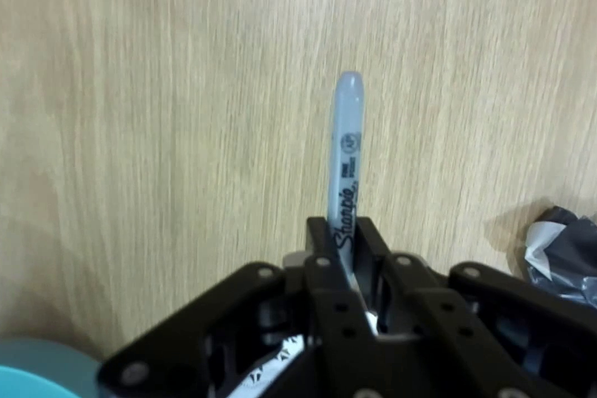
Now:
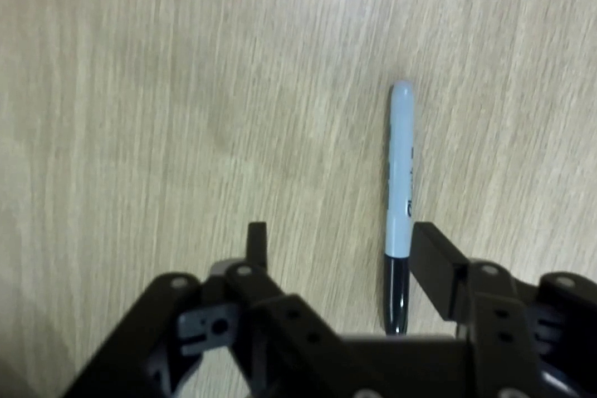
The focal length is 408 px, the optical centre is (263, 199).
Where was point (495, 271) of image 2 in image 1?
on the gripper
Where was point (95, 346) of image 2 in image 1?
[126, 283]
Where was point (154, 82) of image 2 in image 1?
[158, 54]
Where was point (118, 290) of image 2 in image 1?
[142, 234]
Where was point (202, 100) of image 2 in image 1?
[199, 67]
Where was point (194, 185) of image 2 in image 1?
[198, 139]
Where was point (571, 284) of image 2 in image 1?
on the gripper
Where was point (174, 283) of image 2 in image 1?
on the gripper
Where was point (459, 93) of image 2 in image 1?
[406, 44]
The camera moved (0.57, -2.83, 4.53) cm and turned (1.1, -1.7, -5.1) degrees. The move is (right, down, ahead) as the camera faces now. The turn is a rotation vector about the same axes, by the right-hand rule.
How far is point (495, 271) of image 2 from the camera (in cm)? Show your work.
In image 1: it moves with the camera, so can't triangulate
Depth by eye ~ 12.3 cm
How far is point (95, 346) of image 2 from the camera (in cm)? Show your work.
In image 1: (126, 283)
Lens distortion: small
Without the rotation = (126, 283) rotated by (-1.1, 1.7, 5.1) degrees = (132, 278)
Disparity in y = 278 - 346 = -68 px
Pixels from centre = 278 - 199 = 79 px
Depth = (focal length * move down - pixels from centre * move ahead) / disparity = (408 * (-2.83) - 79 * 4.53) / (-68) = (-1154.64 - 357.87) / (-68) = -1512.51 / (-68) = 22.2 cm
